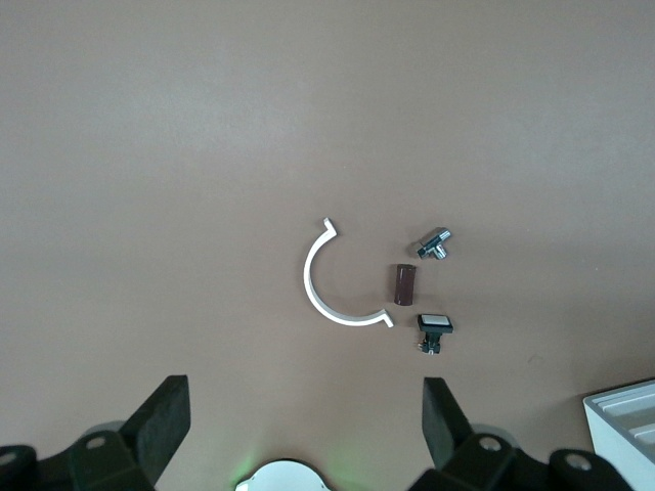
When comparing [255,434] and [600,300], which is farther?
[255,434]

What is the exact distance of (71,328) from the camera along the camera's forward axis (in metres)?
0.677

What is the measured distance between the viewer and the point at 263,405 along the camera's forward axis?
2.271ft

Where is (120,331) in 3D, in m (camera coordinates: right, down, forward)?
(-0.360, 0.140, 0.674)

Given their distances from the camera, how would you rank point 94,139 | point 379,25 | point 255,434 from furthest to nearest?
point 255,434 → point 94,139 → point 379,25

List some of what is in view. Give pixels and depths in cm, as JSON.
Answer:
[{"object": "white curved clip", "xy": [308, 284], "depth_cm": 62.8}, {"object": "black-and-white switch", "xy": [434, 328], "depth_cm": 61.7}]

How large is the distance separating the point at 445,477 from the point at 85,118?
2.309 ft

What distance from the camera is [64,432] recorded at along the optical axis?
0.718 metres

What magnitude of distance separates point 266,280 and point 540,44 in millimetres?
537

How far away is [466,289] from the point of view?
0.637 m

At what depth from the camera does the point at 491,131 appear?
0.587m

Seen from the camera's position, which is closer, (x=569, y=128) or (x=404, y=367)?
(x=569, y=128)

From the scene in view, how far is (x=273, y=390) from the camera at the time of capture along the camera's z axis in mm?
686

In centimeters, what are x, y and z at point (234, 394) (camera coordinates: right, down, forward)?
(-16.7, 25.2, 69.0)

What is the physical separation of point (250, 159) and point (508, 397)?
58.1 centimetres

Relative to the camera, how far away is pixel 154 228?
636 mm

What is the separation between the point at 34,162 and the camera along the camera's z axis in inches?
24.46

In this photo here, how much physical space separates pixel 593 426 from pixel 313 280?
515mm
